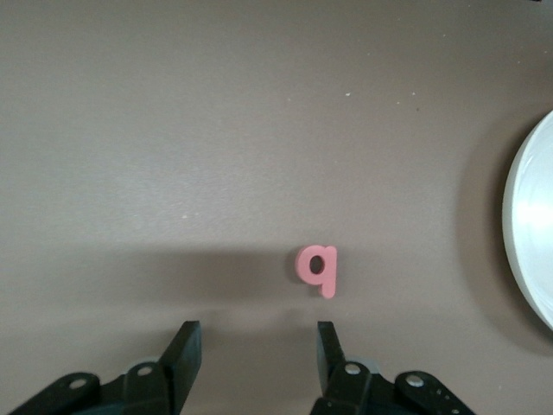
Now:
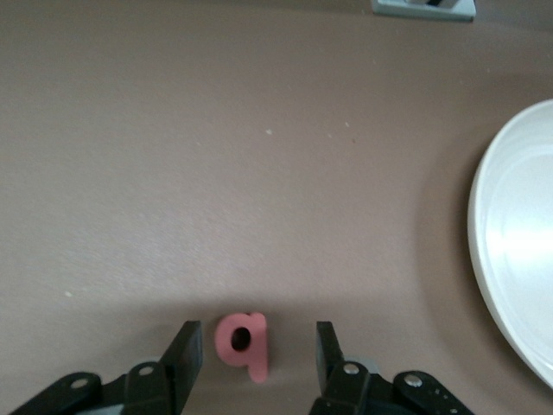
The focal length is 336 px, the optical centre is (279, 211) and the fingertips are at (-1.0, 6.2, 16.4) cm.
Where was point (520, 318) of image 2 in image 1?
[539, 286]
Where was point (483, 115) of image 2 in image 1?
[533, 96]
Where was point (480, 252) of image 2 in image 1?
[514, 230]
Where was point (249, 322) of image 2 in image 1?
[323, 252]
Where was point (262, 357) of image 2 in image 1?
[333, 279]
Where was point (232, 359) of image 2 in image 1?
[309, 278]
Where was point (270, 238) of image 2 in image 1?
[341, 187]
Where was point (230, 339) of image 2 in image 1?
[308, 263]
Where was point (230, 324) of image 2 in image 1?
[308, 252]
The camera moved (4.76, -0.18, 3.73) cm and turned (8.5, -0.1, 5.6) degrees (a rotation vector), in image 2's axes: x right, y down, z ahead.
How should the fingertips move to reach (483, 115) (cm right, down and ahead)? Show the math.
In image 1: (533, 96)
Lens distortion: small
With the camera's turn undone = (533, 96) rotated by (-8.5, 0.1, -5.6) degrees = (513, 126)
Shift in x = 513 - 483 = 30 px
Pixels from centre = 513 - 279 = 234 px
Depth = (focal length * move right - pixels from centre * move ahead) / shift = (336 * 4.76 - 234 * 3.73) / 30 = (1599.36 - 872.82) / 30 = 726.54 / 30 = 24.2 cm
Right of the camera ~ 14.9 cm
Down from the camera ~ -7.0 cm
From the fingertips = (right, down, depth) - fingertips = (14.9, -7.0, 24.2) - (-1.0, 6.2, 16.4) = (15.9, -13.2, 7.8) cm
Between the fingers? no
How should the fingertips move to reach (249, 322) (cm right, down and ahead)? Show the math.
In image 1: (323, 252)
Lens distortion: small
With the camera's turn undone = (323, 252) rotated by (-8.5, 0.1, -5.6) degrees = (331, 299)
Shift in x = 331 - 249 = 82 px
Pixels from centre = 331 - 279 = 52 px
Depth = (focal length * move right - pixels from centre * move ahead) / shift = (336 * 4.76 - 52 * 3.73) / 82 = (1599.36 - 193.96) / 82 = 1405.4 / 82 = 17.1 cm
Right of the camera = (x - centre x) * depth / focal length = (249 - 279) * 17.1 / 336 = -1.5 cm
Down from the camera = (y - centre y) * depth / focal length = (322 - 211) * 17.1 / 336 = 5.6 cm
From the fingertips = (right, down, depth) - fingertips = (-1.5, 5.6, 17.1) - (-1.0, 6.2, 16.4) = (-0.5, -0.6, 0.7) cm
Between the fingers? maybe
